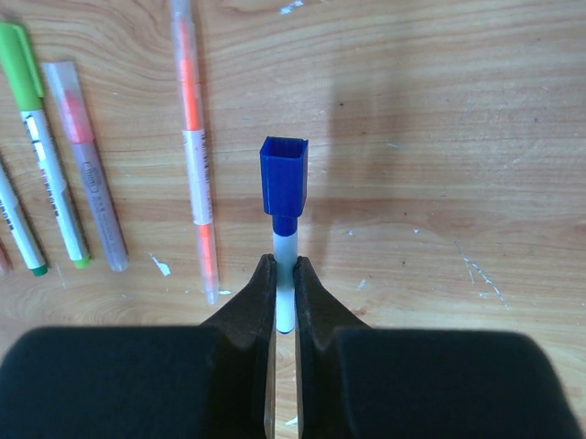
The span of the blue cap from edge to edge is 0.014 m.
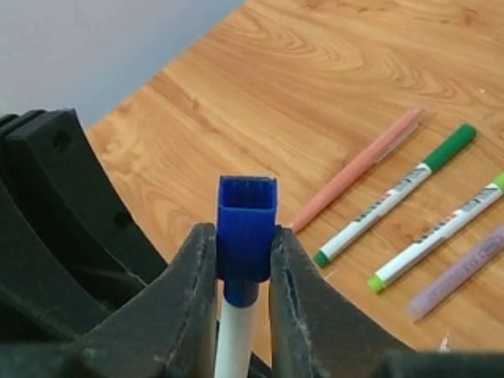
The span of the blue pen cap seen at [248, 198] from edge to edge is 0.012 m.
